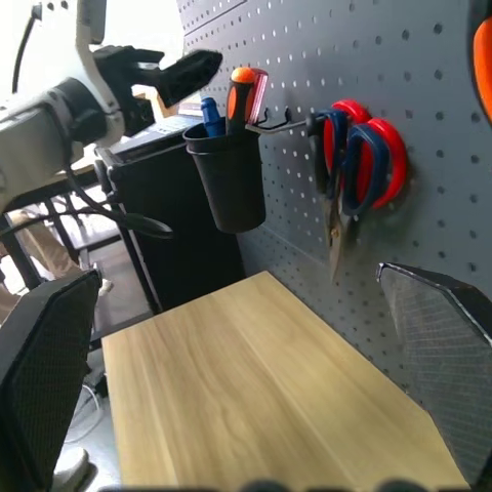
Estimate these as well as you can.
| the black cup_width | 6 cm |
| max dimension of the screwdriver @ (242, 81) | 6 cm |
